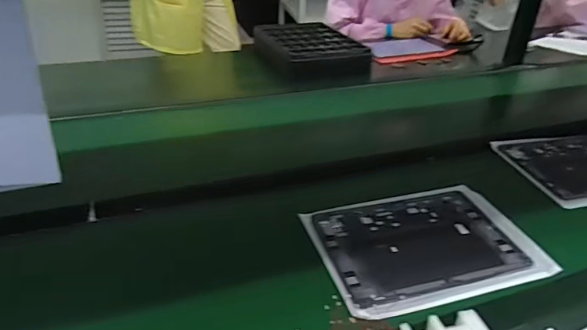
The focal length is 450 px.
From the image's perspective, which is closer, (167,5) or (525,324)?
(525,324)

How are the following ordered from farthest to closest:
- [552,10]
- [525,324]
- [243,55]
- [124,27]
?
[124,27], [243,55], [552,10], [525,324]

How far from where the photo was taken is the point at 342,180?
85.4cm

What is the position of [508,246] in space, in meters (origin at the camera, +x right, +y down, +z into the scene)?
(0.293, 0.112, 0.610)

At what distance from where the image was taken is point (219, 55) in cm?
195.7

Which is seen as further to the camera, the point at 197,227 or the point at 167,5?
the point at 167,5

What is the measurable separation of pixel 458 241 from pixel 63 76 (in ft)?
5.720

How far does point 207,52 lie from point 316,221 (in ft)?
4.869

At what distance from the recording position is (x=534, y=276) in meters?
0.556

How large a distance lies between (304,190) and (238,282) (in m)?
0.204

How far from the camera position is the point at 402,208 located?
26.28 inches

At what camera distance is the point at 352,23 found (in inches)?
57.05

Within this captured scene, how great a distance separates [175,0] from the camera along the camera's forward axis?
1.769 meters

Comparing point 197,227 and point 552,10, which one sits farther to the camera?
point 552,10

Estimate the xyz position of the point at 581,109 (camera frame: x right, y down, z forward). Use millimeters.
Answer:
(1183, -229, 1835)

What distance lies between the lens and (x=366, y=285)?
1.773 feet

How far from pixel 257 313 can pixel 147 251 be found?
21.2 cm

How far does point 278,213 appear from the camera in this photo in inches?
32.35

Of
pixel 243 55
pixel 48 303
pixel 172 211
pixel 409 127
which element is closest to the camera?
pixel 48 303

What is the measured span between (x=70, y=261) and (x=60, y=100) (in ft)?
4.627

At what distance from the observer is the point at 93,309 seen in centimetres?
65.1

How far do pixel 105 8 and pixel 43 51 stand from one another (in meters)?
0.378

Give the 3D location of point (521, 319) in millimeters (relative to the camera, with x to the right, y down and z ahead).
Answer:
(248, 168, 486)
